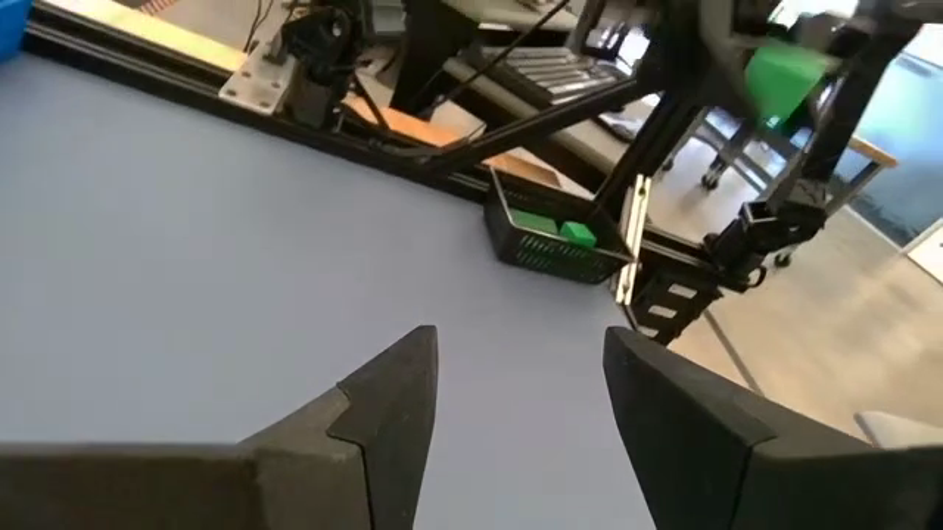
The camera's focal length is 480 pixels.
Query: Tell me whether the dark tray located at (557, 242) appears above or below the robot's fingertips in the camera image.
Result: above
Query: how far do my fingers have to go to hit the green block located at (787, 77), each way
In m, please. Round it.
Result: right 0.16 / up 0.07 / forward 0.18
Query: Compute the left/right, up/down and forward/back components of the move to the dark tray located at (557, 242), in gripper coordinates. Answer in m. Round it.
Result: right 0.07 / down 0.08 / forward 0.36
